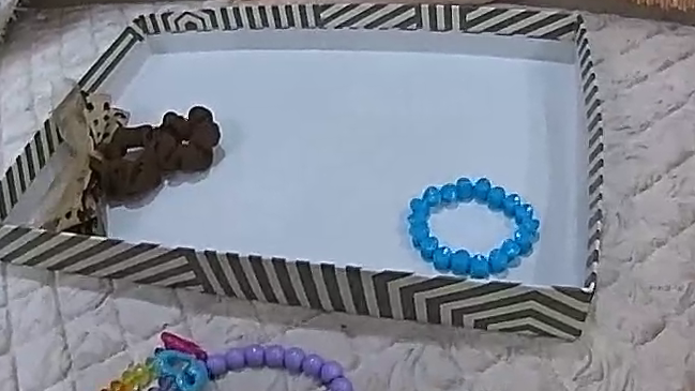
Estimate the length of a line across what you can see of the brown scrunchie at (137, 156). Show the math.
Actual span ~ 7.6 cm
Edges: (96, 175), (219, 129)
Span in the image = sqrt((219 - 96)**2 + (175 - 129)**2) = 131 px
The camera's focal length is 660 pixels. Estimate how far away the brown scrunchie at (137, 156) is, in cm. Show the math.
Depth = focal length * actual span / span in the image = 660 * 7.6 / 131 = 38.3 cm
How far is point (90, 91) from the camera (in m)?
0.433
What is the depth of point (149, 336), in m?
0.314
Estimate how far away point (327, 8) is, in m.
0.430
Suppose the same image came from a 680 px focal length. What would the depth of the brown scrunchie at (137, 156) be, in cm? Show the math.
Depth = focal length * actual span / span in the image = 680 * 7.6 / 131 = 39.5 cm
